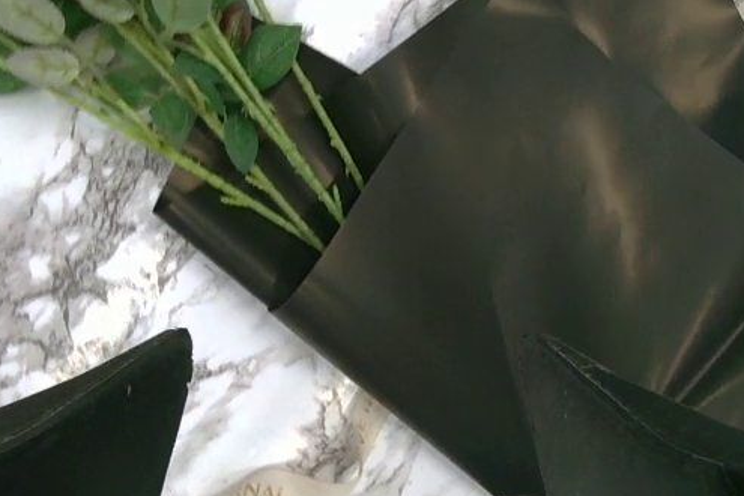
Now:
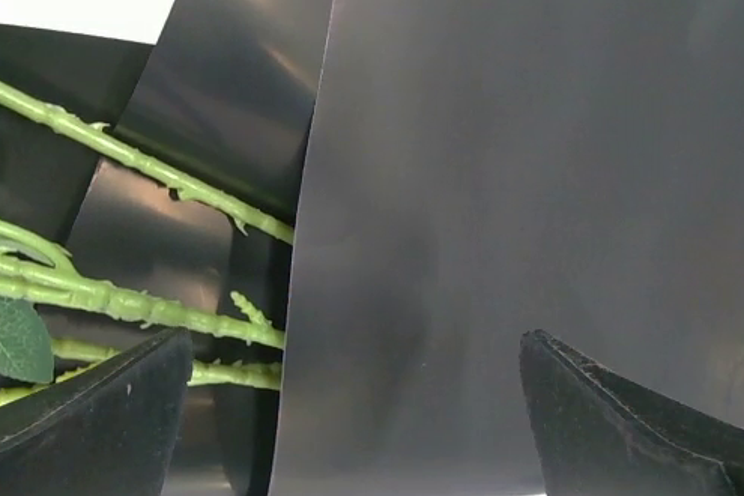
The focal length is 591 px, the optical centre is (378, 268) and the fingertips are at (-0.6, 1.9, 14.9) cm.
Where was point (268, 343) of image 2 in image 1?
[336, 218]
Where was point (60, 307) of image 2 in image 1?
[272, 143]
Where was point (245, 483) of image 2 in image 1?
[281, 294]
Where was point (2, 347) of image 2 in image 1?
[237, 149]
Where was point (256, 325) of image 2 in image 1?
[336, 205]
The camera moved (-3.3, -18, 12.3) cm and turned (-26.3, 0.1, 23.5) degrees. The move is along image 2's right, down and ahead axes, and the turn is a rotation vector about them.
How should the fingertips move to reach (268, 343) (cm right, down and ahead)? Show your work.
In image 1: (336, 218)
Lens distortion: small
Without the rotation = (336, 218) rotated by (26.3, -0.1, -23.5) degrees = (248, -53)
Disparity in y = -53 - 343 = -396 px
Pixels from centre = -53 - 268 = -321 px
Depth = (focal length * move down - pixels from centre * move ahead) / disparity = (591 * (-18) - (-321) * 12.3) / (-396) = (-10638 - (-3948.3)) / (-396) = -6689.7 / (-396) = 16.9 cm
Right of the camera = (x - centre x) * depth / focal length = (268 - 378) * 16.9 / 591 = -3.1 cm
Down from the camera = (y - centre y) * depth / focal length = (343 - 268) * 16.9 / 591 = 2.1 cm
Offset = (right, down, depth) - fingertips = (-3.1, 2.1, 16.9) - (-0.6, 1.9, 14.9) = (-2.5, 0.2, 2.0) cm
Between the fingers? maybe
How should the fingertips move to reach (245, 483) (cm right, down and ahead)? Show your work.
In image 1: (281, 294)
Lens distortion: small
Without the rotation = (281, 294) rotated by (26.3, -0.1, -23.5) degrees = (234, 58)
Disparity in y = 58 - 483 = -425 px
Pixels from centre = 58 - 268 = -210 px
Depth = (focal length * move down - pixels from centre * move ahead) / disparity = (591 * (-18) - (-210) * 12.3) / (-425) = (-10638 - (-2583)) / (-425) = -8055 / (-425) = 19.0 cm
Right of the camera = (x - centre x) * depth / focal length = (245 - 378) * 19.0 / 591 = -4.3 cm
Down from the camera = (y - centre y) * depth / focal length = (483 - 268) * 19.0 / 591 = 6.9 cm
Offset = (right, down, depth) - fingertips = (-4.3, 6.9, 19.0) - (-0.6, 1.9, 14.9) = (-3.7, 5.0, 4.1) cm
Between the fingers? no
